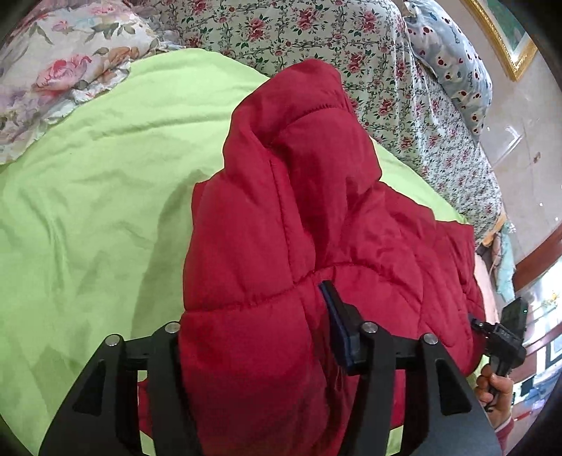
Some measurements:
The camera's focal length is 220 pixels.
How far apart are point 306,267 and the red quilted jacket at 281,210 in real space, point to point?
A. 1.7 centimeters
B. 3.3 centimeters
B
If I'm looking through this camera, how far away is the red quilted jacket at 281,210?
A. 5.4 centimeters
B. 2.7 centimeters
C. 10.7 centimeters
C
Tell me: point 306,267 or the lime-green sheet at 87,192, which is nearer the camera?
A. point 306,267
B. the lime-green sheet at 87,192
A
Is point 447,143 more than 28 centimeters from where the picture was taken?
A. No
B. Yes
B
